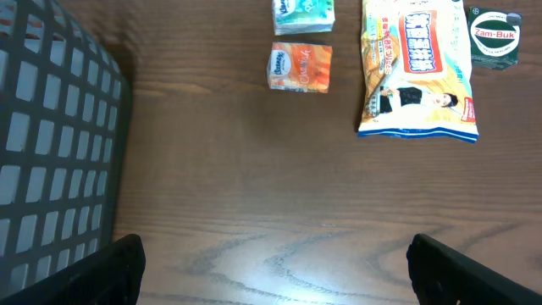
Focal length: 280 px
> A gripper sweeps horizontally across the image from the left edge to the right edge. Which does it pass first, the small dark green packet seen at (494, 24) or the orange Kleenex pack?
the orange Kleenex pack
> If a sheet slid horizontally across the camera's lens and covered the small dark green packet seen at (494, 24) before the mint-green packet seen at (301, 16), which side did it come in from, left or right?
right
